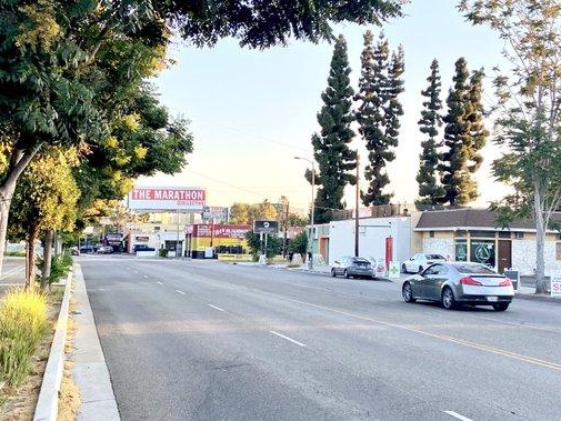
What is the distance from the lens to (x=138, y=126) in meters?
14.5

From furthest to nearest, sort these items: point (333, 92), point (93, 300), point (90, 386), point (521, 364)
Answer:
point (333, 92) > point (93, 300) > point (521, 364) > point (90, 386)

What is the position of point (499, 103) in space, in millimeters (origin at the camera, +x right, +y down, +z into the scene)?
(10019, -4884, 30264)

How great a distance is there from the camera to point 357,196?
49967mm

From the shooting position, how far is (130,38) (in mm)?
8176

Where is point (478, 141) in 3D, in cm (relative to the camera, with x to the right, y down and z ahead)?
(1888, -658, 6307)

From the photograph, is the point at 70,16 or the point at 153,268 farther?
the point at 153,268

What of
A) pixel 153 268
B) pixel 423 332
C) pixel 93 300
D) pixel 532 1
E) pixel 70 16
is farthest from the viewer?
pixel 153 268

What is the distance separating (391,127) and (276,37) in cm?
6086

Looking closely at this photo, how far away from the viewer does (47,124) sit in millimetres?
5905

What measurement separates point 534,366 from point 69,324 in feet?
30.8

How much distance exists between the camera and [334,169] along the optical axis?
6681cm

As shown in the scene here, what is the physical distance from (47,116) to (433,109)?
62209 millimetres

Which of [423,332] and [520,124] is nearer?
[423,332]

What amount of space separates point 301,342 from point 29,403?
6.13 meters

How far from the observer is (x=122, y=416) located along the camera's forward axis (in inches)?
276

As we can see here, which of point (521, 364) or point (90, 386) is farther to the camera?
point (521, 364)

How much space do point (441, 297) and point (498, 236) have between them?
3035 cm

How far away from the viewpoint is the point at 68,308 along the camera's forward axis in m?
17.0

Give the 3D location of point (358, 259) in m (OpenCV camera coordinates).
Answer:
(4.95, 3.12, 41.95)

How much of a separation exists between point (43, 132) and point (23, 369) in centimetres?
315

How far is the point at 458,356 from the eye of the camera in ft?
35.5

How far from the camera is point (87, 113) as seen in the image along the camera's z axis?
20.3ft
